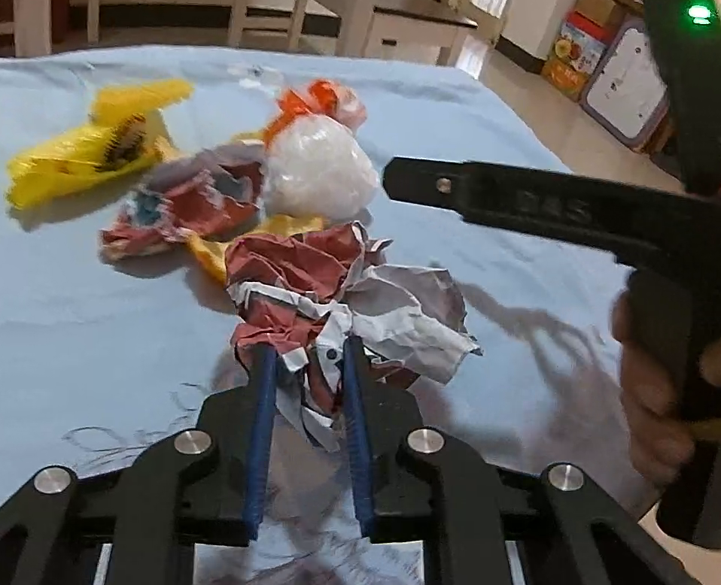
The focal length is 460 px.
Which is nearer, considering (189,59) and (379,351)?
(379,351)

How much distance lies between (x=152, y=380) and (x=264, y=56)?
0.32m

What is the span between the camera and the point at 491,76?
220.3 cm

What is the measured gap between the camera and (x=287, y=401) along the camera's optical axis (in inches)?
5.08

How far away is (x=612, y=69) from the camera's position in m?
2.10

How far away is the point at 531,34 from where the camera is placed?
2413mm

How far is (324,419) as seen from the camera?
0.410 feet

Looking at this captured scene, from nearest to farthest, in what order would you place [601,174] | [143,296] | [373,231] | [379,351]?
1. [379,351]
2. [143,296]
3. [373,231]
4. [601,174]

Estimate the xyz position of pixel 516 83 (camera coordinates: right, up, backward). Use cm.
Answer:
(89.3, 112.0, -227.2)

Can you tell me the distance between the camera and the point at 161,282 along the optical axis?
202mm

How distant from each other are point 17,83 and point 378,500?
1.214ft

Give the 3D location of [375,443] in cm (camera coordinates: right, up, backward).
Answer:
(0.3, -2.9, -8.6)

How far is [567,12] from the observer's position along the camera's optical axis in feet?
7.29

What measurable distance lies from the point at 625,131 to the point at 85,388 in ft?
8.78

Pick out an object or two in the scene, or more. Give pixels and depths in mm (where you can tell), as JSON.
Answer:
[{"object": "clear plastic bag", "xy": [318, 172]}, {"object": "torn red paper", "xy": [187, 210], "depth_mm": 204}, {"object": "crumpled red-and-white paper", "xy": [345, 296], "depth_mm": 150}, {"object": "yellow wrapper", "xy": [96, 153], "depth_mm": 216}, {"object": "blue tablecloth", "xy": [44, 326], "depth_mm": 164}, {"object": "orange bag", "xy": [322, 104], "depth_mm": 271}]

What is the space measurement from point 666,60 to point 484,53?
2884mm

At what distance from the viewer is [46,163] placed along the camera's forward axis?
0.19 m

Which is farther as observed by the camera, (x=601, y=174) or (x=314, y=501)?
(x=601, y=174)
